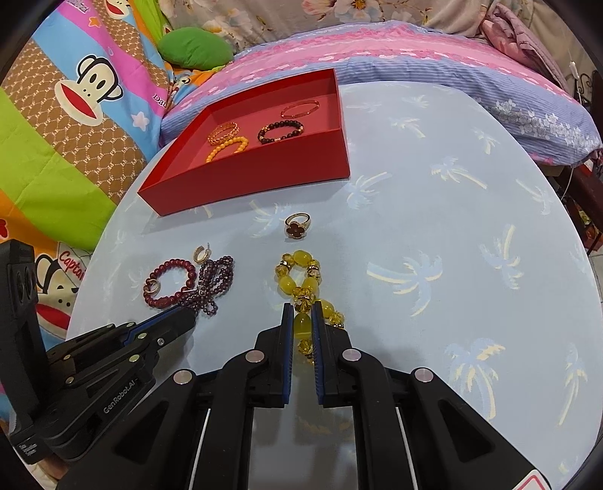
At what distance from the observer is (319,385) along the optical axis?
0.070m

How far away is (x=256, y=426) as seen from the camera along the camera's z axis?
4.53 inches

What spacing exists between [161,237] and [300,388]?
227 millimetres

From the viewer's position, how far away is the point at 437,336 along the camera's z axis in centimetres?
11.5

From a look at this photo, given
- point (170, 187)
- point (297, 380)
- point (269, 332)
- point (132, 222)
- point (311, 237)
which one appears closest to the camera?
point (269, 332)

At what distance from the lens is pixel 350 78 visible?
355mm

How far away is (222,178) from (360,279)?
0.508 feet

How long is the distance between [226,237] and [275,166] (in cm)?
7.8

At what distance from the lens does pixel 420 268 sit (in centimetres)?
14.0

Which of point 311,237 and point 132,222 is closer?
point 311,237

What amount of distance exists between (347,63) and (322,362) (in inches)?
19.40

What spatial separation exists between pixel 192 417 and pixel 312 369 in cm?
8.6

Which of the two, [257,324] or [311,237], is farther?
[311,237]

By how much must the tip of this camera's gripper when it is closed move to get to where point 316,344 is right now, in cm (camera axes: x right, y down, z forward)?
(0.4, -0.1, -4.2)

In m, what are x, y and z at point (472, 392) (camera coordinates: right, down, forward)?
(0.097, 0.080, 0.090)

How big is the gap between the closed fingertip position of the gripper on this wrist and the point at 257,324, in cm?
4.2

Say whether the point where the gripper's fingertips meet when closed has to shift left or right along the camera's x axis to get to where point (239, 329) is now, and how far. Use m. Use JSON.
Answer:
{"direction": "left", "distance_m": 0.046}

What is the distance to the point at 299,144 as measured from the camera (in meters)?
0.171

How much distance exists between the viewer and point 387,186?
0.605 ft

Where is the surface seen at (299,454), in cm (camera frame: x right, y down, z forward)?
(-0.2, 11.8, 10.0)

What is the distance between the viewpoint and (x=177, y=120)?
45.7 centimetres

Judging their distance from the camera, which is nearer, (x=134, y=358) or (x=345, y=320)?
(x=134, y=358)

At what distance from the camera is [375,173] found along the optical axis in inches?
7.69

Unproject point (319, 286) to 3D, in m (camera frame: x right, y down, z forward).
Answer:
(0.011, 0.022, 0.156)

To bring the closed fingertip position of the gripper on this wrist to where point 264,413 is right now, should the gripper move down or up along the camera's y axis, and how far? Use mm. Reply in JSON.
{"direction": "down", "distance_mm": 63}

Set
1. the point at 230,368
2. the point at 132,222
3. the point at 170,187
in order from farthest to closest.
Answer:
1. the point at 132,222
2. the point at 170,187
3. the point at 230,368

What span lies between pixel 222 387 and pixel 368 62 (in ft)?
1.681
